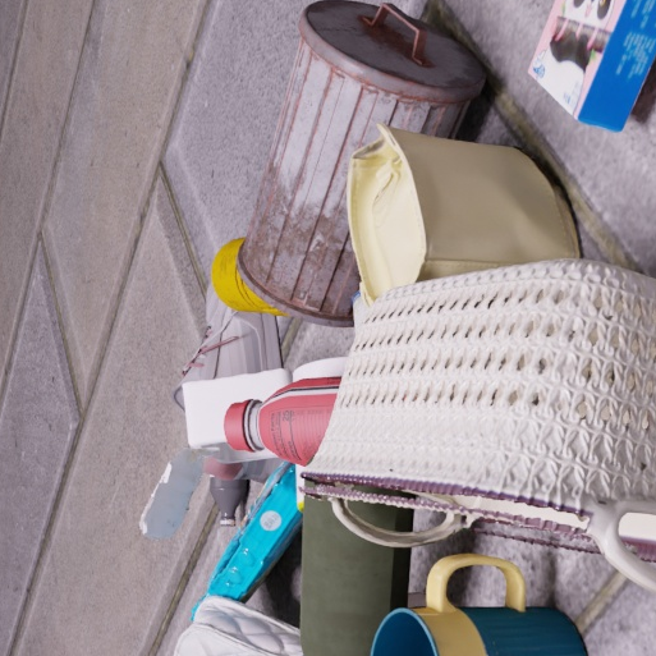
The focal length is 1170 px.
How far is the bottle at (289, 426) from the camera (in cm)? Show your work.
Opposite edges: (223, 421), (331, 421)
Physical size parallel to the image plane ≈ 7.4 cm
Size in the image = 331 - 223 = 108 px
Depth = focal length * physical size / size in the image = 1170 * 7.4 / 108 = 80.2 cm
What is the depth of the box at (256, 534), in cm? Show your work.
Opposite edges: (288, 463), (204, 598)
Physical size parallel to the image plane ≈ 13.7 cm
Size in the image = sqrt((288 - 204)^2 + (598 - 463)^2) = 159 px
Depth = focal length * physical size / size in the image = 1170 * 13.7 / 159 = 100.8 cm
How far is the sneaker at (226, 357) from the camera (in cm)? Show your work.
Opposite edges: (254, 312), (210, 476)
Physical size parallel to the image plane ≈ 16.0 cm
Size in the image = sqrt((254 - 210)^2 + (476 - 312)^2) = 170 px
Depth = focal length * physical size / size in the image = 1170 * 16.0 / 170 = 110.1 cm
